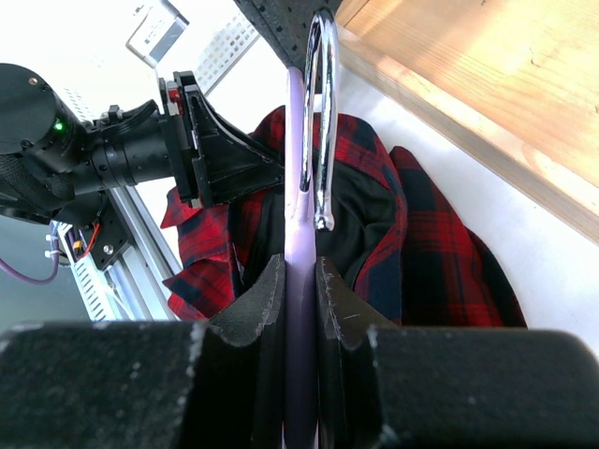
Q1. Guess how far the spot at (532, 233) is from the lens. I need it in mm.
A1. 328 millimetres

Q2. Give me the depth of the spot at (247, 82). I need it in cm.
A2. 50.1 centimetres

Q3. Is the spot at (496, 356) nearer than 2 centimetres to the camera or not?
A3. no

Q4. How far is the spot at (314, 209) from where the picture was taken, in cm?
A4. 14.7 centimetres

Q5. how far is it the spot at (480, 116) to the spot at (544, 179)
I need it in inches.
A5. 2.9 inches

